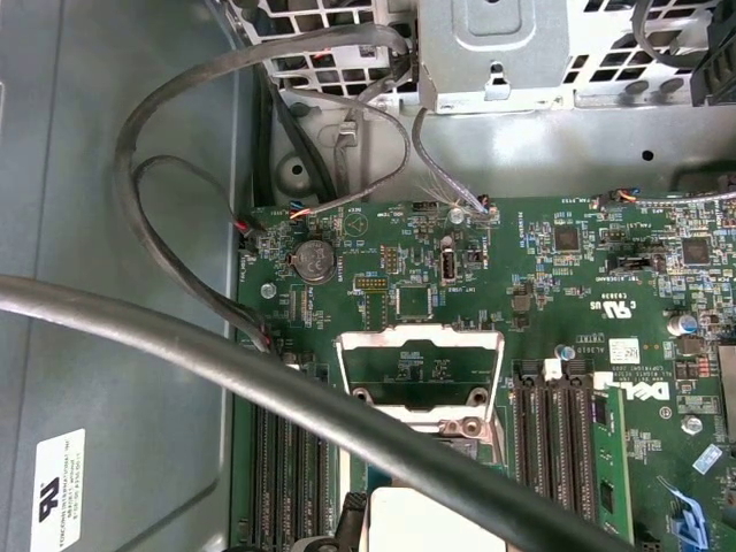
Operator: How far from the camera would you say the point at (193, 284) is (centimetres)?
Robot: I'd say 15.0 centimetres.
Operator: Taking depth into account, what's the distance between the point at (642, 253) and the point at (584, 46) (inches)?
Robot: Somewhere around 3.9 inches.
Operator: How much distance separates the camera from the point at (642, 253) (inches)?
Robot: About 8.4 inches.
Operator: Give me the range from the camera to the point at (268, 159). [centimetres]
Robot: It's roughly 25.6 centimetres from the lens.
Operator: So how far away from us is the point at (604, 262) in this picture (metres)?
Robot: I'd estimate 0.215 metres.
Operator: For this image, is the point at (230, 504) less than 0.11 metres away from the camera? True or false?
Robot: False
